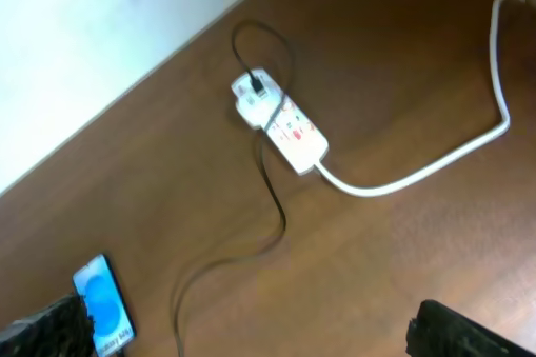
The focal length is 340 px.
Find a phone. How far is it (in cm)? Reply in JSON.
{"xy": [94, 280], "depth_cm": 57.9}
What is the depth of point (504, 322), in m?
0.40
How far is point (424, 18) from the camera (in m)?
0.56
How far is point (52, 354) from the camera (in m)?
0.08
